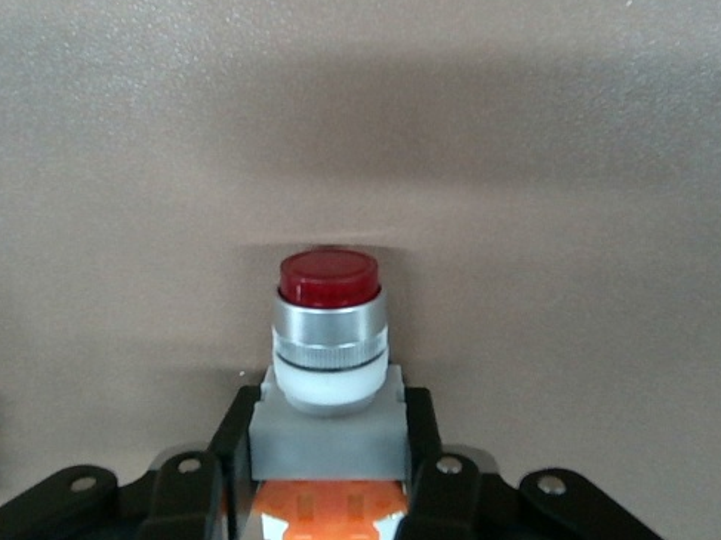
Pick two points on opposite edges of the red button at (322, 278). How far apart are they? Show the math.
Actual size ≈ 2.2 cm
Opposite edges: (280, 278), (378, 278)
Size in the image = 378 − 280 = 98 px
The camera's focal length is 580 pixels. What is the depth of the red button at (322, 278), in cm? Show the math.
Distance from the camera = focal length × actual size ÷ size in the image = 580 × 2.2 ÷ 98 = 13.0 cm
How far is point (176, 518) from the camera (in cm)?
9.4
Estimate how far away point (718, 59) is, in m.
0.14
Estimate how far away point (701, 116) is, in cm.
14.5
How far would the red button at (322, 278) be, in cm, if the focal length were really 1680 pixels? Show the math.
Distance from the camera = focal length × actual size ÷ size in the image = 1680 × 2.2 ÷ 98 = 37.7 cm
